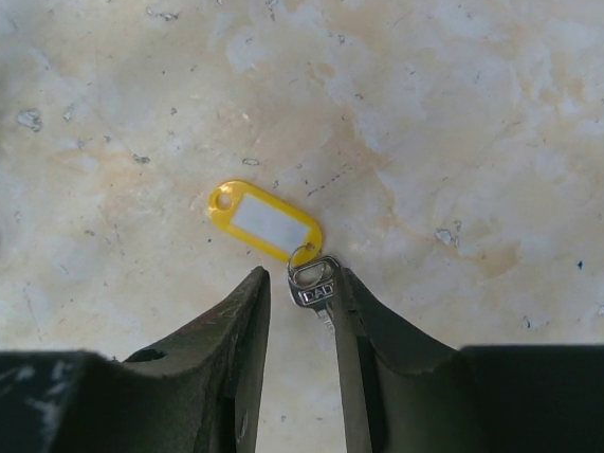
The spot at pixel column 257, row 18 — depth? 6.0 in
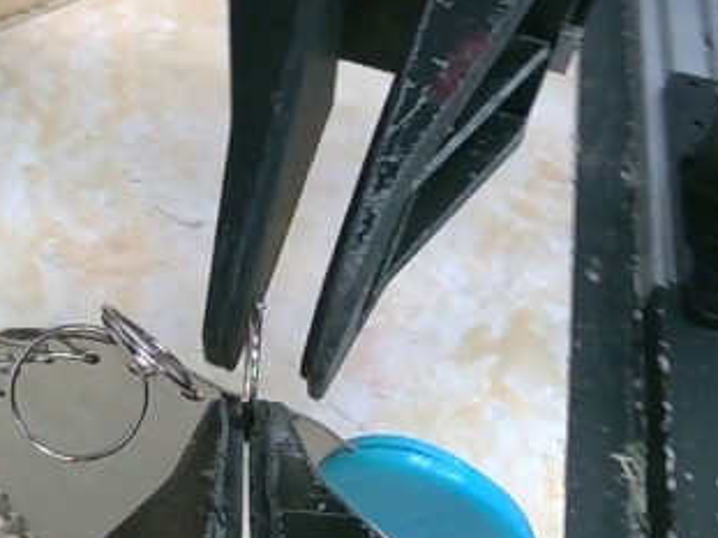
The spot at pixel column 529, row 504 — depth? 14.1 in
